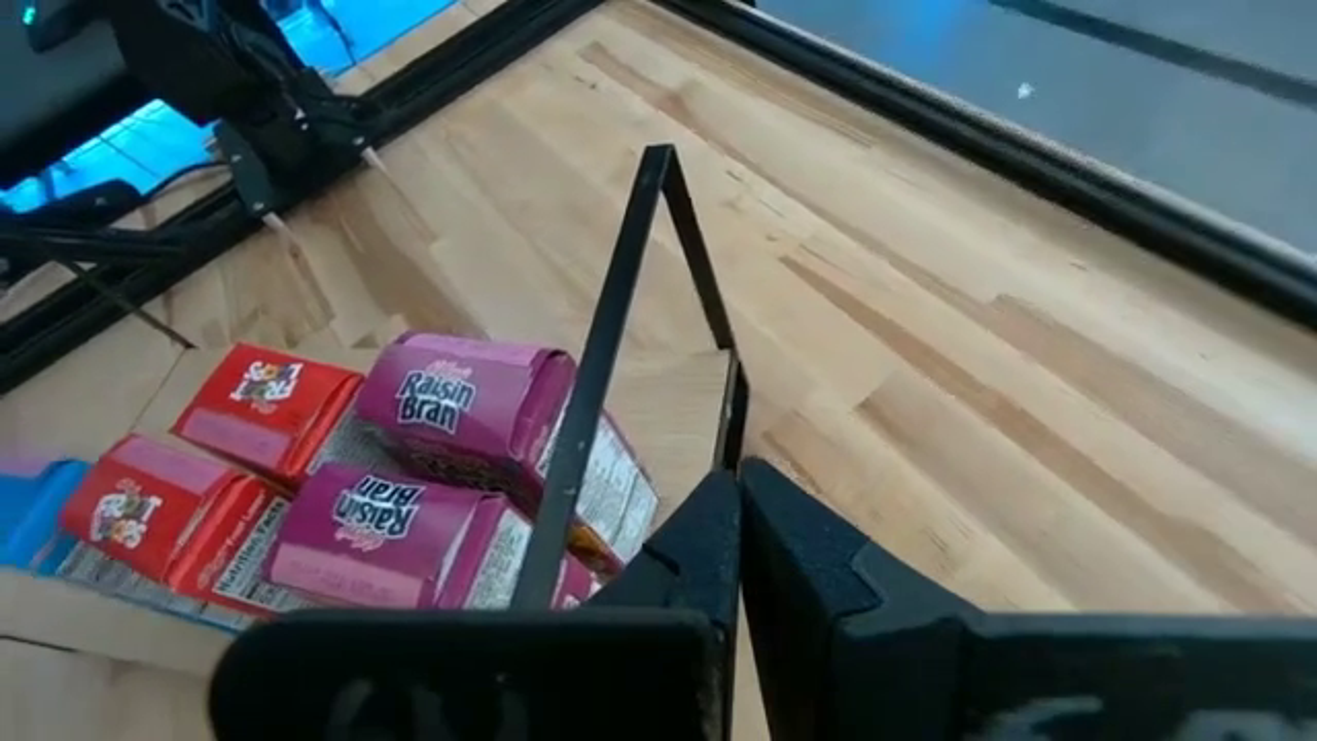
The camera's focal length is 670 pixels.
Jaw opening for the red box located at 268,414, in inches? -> 1.8
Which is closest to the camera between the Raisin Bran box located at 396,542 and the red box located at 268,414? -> Raisin Bran box
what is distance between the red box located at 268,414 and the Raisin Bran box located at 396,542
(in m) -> 0.089
